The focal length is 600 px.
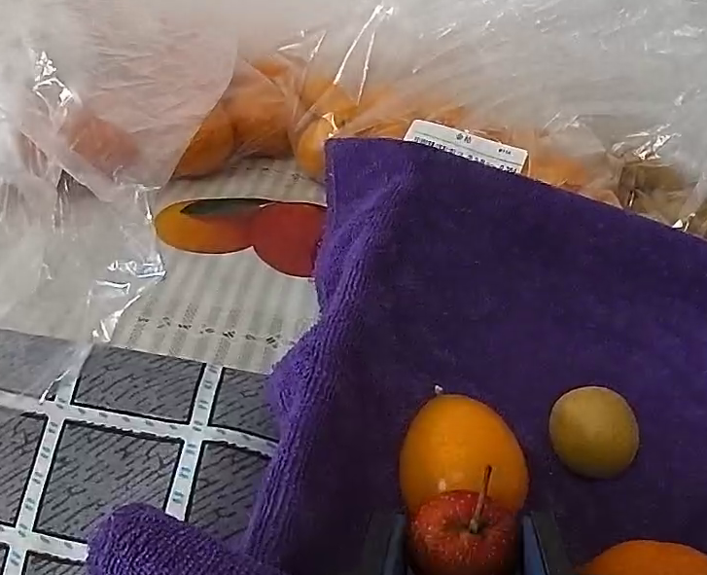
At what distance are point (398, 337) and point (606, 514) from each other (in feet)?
0.262

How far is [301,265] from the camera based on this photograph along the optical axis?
0.777ft

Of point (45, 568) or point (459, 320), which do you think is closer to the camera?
point (45, 568)

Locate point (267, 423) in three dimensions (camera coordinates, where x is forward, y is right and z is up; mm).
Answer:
(164, -25, -37)

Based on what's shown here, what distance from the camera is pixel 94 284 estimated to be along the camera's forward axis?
0.181 meters

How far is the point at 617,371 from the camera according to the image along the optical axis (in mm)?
202

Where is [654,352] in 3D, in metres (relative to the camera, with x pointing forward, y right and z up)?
(0.213, 0.118, -0.024)

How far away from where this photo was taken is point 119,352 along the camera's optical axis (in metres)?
0.175

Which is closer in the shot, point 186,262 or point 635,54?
point 186,262

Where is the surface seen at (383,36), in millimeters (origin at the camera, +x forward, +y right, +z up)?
(281, 11, 125)

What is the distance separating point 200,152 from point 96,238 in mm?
102

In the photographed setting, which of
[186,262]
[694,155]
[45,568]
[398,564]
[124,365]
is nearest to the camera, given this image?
[398,564]

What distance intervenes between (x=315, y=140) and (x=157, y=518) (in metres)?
0.212

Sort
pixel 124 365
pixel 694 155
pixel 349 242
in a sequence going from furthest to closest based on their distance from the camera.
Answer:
pixel 694 155
pixel 349 242
pixel 124 365

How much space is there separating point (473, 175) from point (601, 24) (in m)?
0.137

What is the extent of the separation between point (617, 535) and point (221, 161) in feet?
0.779

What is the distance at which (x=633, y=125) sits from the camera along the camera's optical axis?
0.296 m

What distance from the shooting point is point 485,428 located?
5.47 inches

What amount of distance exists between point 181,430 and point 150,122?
0.119 m

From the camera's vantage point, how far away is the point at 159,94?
22.7cm

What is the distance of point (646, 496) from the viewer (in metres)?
0.158

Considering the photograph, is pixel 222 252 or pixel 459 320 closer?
pixel 459 320

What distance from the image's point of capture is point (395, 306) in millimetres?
176
